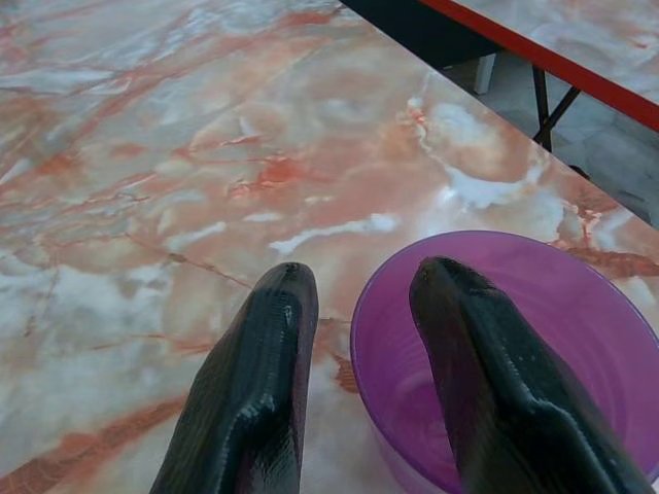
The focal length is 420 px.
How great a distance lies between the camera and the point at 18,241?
0.861ft

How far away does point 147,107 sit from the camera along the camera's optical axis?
36.1cm

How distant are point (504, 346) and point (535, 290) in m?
0.069

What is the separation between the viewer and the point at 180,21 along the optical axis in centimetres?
49.0

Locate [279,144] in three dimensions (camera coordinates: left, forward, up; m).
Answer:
(0.040, 0.305, 0.075)

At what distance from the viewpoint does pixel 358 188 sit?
10.45 inches

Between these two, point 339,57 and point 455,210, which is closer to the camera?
point 455,210

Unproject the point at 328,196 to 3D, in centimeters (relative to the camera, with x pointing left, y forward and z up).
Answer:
(0.4, 26.3, 3.3)

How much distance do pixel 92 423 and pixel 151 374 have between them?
30mm

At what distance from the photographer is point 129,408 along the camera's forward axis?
0.184m

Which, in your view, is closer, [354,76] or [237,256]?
[237,256]

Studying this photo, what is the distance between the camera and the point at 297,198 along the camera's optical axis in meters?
0.265

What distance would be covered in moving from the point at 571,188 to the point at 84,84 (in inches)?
16.97

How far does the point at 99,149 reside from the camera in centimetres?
32.4

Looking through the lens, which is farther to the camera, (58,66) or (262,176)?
(58,66)

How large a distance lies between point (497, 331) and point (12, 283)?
10.68 inches

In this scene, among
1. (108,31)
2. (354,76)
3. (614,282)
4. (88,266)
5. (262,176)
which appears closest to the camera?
(614,282)

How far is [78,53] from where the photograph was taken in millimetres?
458

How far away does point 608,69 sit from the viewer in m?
0.350

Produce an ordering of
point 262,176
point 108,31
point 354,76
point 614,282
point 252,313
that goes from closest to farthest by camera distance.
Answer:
point 252,313 < point 614,282 < point 262,176 < point 354,76 < point 108,31

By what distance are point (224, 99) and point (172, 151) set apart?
76 millimetres

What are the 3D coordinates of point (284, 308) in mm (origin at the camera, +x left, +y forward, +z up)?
(8, 71, -10)

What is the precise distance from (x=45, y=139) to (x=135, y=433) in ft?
0.924
